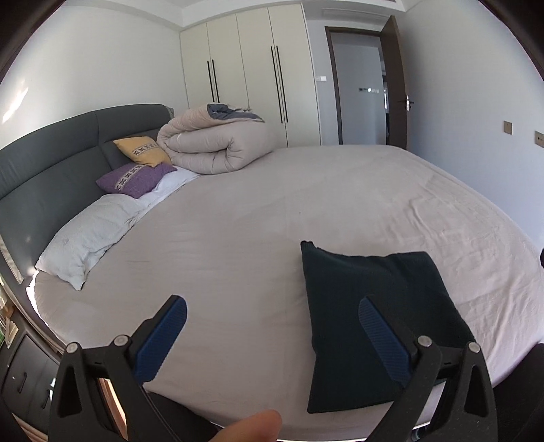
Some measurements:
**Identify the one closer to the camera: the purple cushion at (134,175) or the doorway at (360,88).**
purple cushion

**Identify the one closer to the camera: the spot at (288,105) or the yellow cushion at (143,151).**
yellow cushion at (143,151)

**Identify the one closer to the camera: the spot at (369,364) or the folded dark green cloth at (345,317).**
spot at (369,364)

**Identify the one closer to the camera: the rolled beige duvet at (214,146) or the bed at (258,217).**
bed

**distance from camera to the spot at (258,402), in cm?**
19.3

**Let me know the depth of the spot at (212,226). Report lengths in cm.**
59.4

